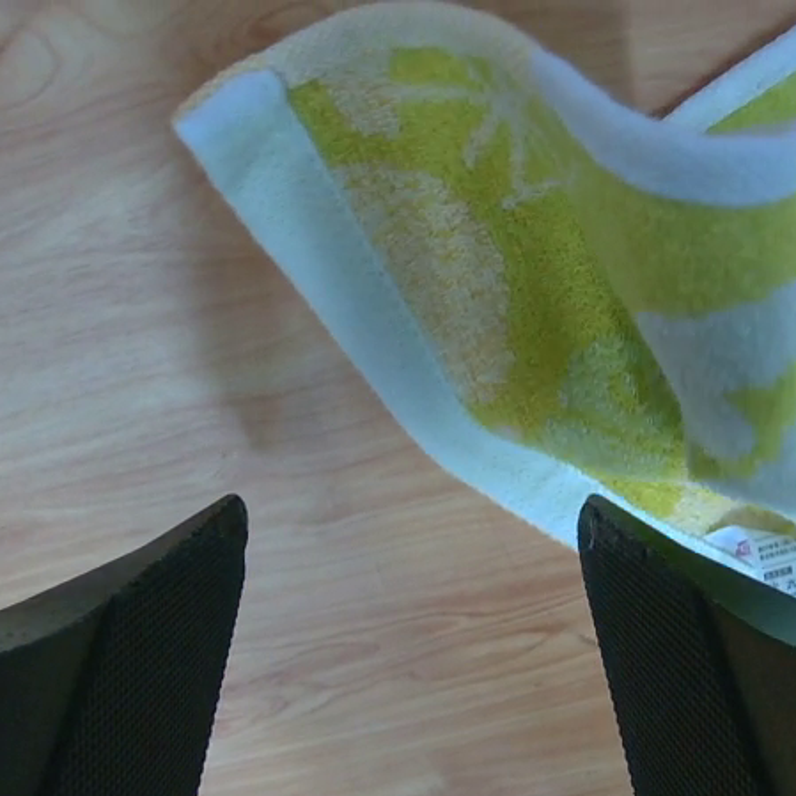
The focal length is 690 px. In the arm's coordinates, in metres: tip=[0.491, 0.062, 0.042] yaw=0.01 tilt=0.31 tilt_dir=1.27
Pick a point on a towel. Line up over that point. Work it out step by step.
Towel: pixel (711, 314)
Where the gripper would land: (404, 459)
Gap right in the image ≈ 0.035 m
Gap up in the image ≈ 0.063 m
Image right, in the arm's axes = (cos(yaw), sin(yaw)) = (cos(0.01), sin(0.01)) = (1.000, 0.010)
Image up, in the arm's axes = (-sin(yaw), cos(yaw)) = (-0.010, 1.000)
Move = gap right * image right + gap up * image up = 0.035 * (1.000, 0.010) + 0.063 * (-0.010, 1.000) = (0.034, 0.063) m
Goal = tip + move = (0.491, 0.062) + (0.034, 0.063) = (0.525, 0.125) m
Distance to move = sqrt(0.034^2 + 0.063^2) = 0.072 m
Lined up to begin with (within 0.02 m)? 0.072 >= 0.02, so no
